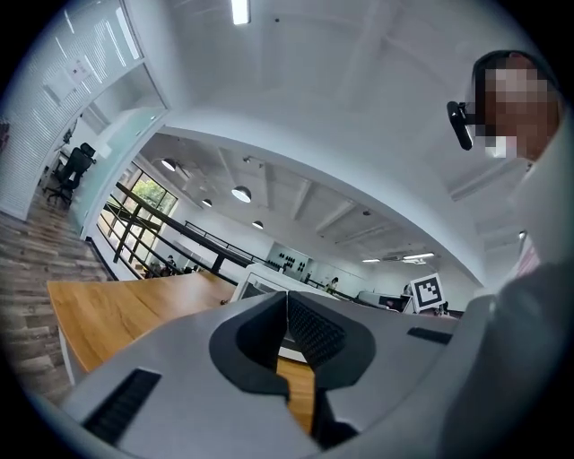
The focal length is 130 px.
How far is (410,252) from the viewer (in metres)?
4.230

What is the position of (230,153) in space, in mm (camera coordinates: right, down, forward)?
(-1822, -2375, 3895)

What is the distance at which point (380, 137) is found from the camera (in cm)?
177.7

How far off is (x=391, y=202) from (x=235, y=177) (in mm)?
5270

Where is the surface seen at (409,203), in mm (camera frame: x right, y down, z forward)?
(1686, -316, 1470)

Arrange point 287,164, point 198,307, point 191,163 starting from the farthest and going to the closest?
point 191,163, point 287,164, point 198,307

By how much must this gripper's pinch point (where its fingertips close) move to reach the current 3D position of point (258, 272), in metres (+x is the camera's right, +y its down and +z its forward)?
(-0.097, 0.095, 0.309)

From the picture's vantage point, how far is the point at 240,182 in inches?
209.27

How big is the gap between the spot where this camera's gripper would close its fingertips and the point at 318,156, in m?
1.685

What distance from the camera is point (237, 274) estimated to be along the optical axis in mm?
5996

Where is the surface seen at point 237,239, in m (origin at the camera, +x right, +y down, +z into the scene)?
(-2.446, 0.644, 6.501)

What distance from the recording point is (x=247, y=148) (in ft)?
4.961

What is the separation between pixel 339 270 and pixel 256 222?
15.125 ft

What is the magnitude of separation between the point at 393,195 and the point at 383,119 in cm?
169.7

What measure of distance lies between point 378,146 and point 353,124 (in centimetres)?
55.8

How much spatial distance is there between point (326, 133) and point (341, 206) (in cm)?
318.9

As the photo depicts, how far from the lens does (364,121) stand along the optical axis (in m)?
1.862

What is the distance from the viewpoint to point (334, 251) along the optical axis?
6591 mm

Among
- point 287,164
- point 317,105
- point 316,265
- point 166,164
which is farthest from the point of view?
point 316,265

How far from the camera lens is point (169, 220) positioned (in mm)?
1182

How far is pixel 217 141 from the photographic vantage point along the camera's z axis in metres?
1.541

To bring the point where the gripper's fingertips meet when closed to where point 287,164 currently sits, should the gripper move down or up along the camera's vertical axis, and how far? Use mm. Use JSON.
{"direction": "up", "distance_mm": 798}

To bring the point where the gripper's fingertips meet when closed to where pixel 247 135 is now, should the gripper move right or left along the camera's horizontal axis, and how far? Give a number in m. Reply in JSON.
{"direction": "left", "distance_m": 0.491}

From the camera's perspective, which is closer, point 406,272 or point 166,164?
point 166,164

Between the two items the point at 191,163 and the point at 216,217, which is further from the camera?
the point at 216,217

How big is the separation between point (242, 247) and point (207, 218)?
2467mm
